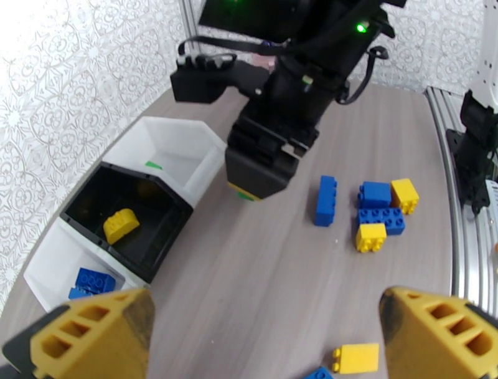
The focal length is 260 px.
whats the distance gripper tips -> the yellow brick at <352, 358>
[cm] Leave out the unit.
18.1

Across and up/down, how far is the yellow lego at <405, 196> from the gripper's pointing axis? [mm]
right: 193 / down: 76

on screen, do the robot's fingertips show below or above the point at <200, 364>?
Above

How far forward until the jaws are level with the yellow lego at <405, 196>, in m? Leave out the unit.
0.207

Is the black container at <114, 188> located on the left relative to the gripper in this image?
Yes

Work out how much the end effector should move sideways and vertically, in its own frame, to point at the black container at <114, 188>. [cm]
left: 25.0 / down: 10.7

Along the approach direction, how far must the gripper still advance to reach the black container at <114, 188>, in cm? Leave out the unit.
28.6

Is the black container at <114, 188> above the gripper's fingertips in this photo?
Yes

